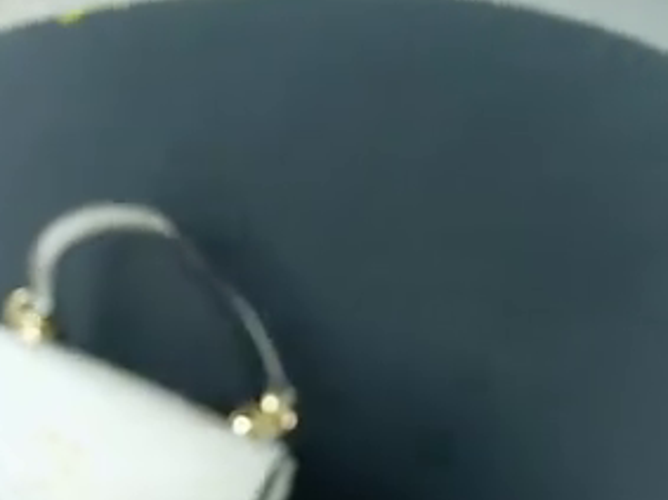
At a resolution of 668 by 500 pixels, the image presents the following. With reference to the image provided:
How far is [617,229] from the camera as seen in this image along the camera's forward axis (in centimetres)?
26.3

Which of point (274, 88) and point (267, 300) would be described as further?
point (274, 88)

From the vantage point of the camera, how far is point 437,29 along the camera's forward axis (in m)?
0.339

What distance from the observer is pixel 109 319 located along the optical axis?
0.276 metres

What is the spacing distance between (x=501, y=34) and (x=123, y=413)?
34.6 centimetres

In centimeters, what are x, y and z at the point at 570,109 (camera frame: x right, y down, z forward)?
(15.6, -10.0, 30.0)

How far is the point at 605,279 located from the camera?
25.3cm

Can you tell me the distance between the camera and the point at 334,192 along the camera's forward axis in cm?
29.1

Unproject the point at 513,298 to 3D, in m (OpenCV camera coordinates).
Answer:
(0.095, 0.021, 0.254)

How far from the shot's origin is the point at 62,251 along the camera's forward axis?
0.986ft

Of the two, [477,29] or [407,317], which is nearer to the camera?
[407,317]

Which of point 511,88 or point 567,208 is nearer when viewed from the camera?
point 567,208

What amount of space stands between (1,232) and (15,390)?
0.164m

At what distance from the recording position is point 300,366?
0.251 m

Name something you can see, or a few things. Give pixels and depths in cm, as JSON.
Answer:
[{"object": "bag", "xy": [102, 487], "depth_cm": 18.4}]

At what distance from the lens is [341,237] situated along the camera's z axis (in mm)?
278

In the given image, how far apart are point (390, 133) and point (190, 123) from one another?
133 mm

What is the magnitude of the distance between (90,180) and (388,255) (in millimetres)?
210
